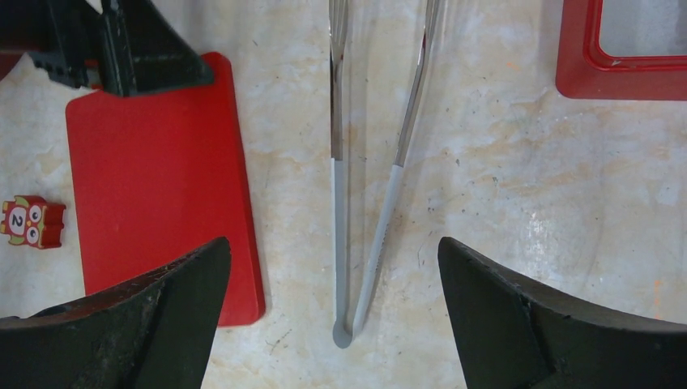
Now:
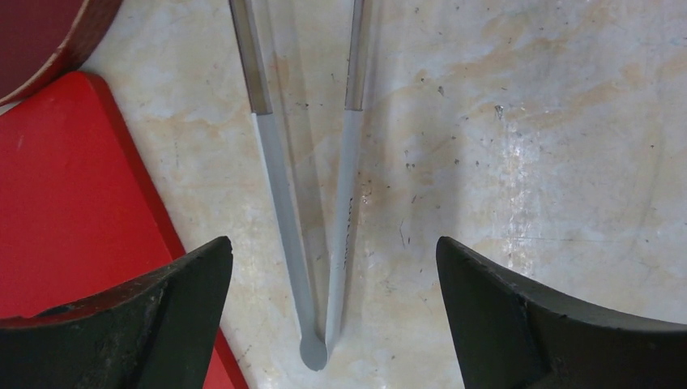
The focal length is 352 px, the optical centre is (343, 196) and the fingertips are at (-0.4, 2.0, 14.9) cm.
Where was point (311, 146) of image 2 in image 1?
[364, 186]
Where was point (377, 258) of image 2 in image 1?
[399, 273]
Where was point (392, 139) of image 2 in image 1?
[420, 189]
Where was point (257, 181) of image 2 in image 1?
[321, 205]
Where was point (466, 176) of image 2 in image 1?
[468, 221]
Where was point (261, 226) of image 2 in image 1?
[317, 238]
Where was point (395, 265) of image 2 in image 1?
[411, 279]
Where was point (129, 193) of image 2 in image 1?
[229, 200]
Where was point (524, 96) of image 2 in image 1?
[513, 173]
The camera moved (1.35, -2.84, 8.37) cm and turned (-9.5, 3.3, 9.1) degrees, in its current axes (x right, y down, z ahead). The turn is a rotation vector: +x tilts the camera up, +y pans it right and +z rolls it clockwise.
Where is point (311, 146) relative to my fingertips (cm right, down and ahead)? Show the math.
In image 1: (364, 186)
Lens distortion: small
With the camera's turn undone = (364, 186) rotated by (9.5, -3.3, -9.1) degrees = (337, 125)
Shift in x = 337 − 311 = 26 px
Pixels from centre = 337 − 343 = -6 px
Depth = (focal length × move right − pixels from centre × move ahead) / shift = (352 × 1.35 − (-6) × 8.37) / 26 = (475.2 − (-50.22)) / 26 = 525.42 / 26 = 20.2 cm
Right of the camera = (x − centre x) × depth / focal length = (311 − 343) × 20.2 / 352 = -1.8 cm
Down from the camera = (y − centre y) × depth / focal length = (146 − 196) × 20.2 / 352 = -2.9 cm
From the fingertips = (right, down, depth) − fingertips = (-1.8, -2.9, 20.2) − (-0.4, 2.0, 14.9) = (-1.4, -4.9, 5.3) cm
Is that point where the fingertips would close? no
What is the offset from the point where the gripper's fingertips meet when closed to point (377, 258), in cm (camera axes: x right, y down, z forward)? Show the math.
In image 1: (399, 273)
Lens distortion: small
With the camera's turn undone = (399, 273) rotated by (9.5, -3.3, -9.1) degrees = (384, 205)
Shift in y = 205 − 258 = -53 px
Pixels from centre = 205 − 196 = 9 px
Depth = (focal length × move down − pixels from centre × move ahead) / shift = (352 × (-2.84) − 9 × 8.37) / (-53) = (-999.68 − 75.33) / (-53) = -1075.01 / (-53) = 20.3 cm
Right of the camera = (x − centre x) × depth / focal length = (377 − 343) × 20.3 / 352 = 2.0 cm
Down from the camera = (y − centre y) × depth / focal length = (258 − 196) × 20.3 / 352 = 3.6 cm
From the fingertips = (right, down, depth) − fingertips = (2.0, 3.6, 20.3) − (-0.4, 2.0, 14.9) = (2.4, 1.6, 5.4) cm
Is that point where the fingertips would close? no
